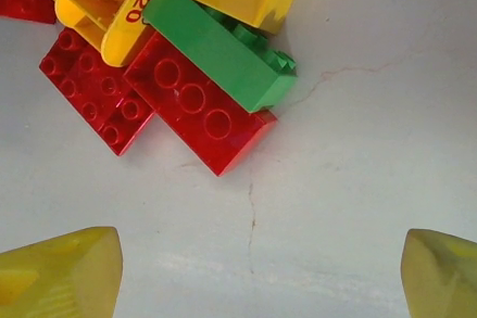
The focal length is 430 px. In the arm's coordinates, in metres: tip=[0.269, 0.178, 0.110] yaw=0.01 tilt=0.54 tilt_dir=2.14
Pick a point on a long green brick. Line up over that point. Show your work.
Long green brick: at (254, 74)
Spot straight below the gripper: (330, 171)
Error right in the image: about -0.024 m
Error up in the image: about 0.041 m
Image right, in the arm's axes = (cos(yaw), sin(yaw)) = (cos(0.01), sin(0.01)) = (1.000, 0.010)
Image up, in the arm's axes = (-sin(yaw), cos(yaw)) = (-0.010, 1.000)
Move = error right * image right + error up * image up = -0.024 * (1.000, 0.010) + 0.041 * (-0.010, 1.000) = (-0.024, 0.041) m
New position = tip + move = (0.269, 0.178) + (-0.024, 0.041) = (0.245, 0.219) m
Distance to move = sqrt((-0.024)^2 + 0.041^2) = 0.048 m
Lined up before moving (within 0.02 m)? 0.048 >= 0.02, so no
